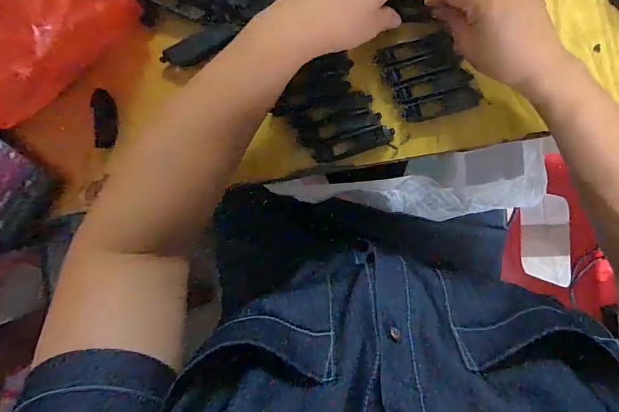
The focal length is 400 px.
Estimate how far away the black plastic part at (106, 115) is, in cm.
35.6
